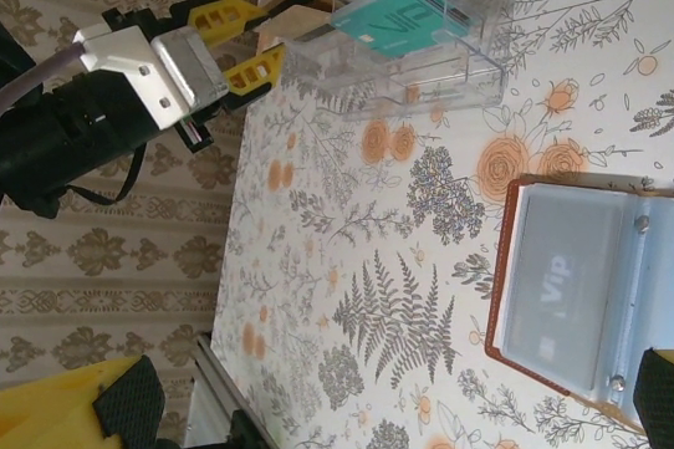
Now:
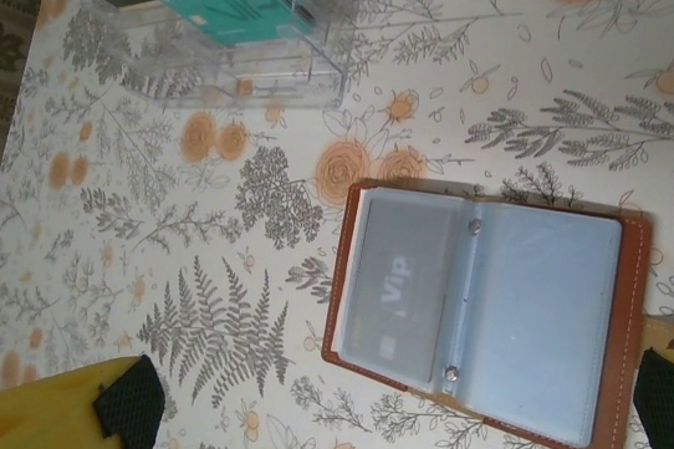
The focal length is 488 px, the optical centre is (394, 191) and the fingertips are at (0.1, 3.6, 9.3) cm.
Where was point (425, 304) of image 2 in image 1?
[586, 306]
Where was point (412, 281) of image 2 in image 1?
[572, 282]
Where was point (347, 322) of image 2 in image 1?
[508, 320]
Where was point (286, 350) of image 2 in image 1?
[453, 341]
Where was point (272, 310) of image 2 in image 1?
[441, 303]
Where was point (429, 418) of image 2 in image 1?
[594, 428]
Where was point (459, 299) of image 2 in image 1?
[625, 303]
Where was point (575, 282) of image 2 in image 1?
out of view
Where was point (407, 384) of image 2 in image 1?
[568, 389]
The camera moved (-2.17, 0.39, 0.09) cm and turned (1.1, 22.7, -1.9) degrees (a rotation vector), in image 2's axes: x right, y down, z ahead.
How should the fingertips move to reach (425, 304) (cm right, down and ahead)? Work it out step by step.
Match in image 1: (586, 306)
Lens distortion: small
Corrected for the turn = (586, 306) rotated by (-1.1, -22.7, 1.9) degrees = (380, 311)
Shift in x = 380 − 425 = -45 px
Pixels from centre = 380 − 394 = -14 px
Depth = (focal length × move right − pixels from centre × move ahead) ÷ shift = (488 × (-2.17) − (-14) × 0.09) ÷ (-45) = (-1058.96 − (-1.26)) ÷ (-45) = -1057.7 ÷ (-45) = 23.5 cm
Right of the camera = (x − centre x) × depth ÷ focal length = (425 − 394) × 23.5 ÷ 488 = 1.5 cm
Down from the camera = (y − centre y) × depth ÷ focal length = (304 − 191) × 23.5 ÷ 488 = 5.4 cm
Offset = (right, down, depth) − fingertips = (1.5, 5.4, 23.5) − (0.1, 3.6, 9.3) = (1.4, 1.8, 14.2) cm
Would closing now pinch that exact spot? no
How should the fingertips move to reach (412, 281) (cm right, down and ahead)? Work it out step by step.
Match in image 1: (572, 282)
Lens distortion: small
Corrected for the turn = (572, 282) rotated by (-1.1, -22.7, 1.9) degrees = (369, 289)
Shift in x = 369 − 412 = -43 px
Pixels from centre = 369 − 394 = -25 px
Depth = (focal length × move right − pixels from centre × move ahead) ÷ shift = (488 × (-2.17) − (-25) × 0.09) ÷ (-43) = (-1058.96 − (-2.25)) ÷ (-43) = -1056.71 ÷ (-43) = 24.6 cm
Right of the camera = (x − centre x) × depth ÷ focal length = (412 − 394) × 24.6 ÷ 488 = 0.9 cm
Down from the camera = (y − centre y) × depth ÷ focal length = (281 − 191) × 24.6 ÷ 488 = 4.5 cm
Offset = (right, down, depth) − fingertips = (0.9, 4.5, 24.6) − (0.1, 3.6, 9.3) = (0.8, 0.9, 15.3) cm
Would closing now pinch that exact spot? no
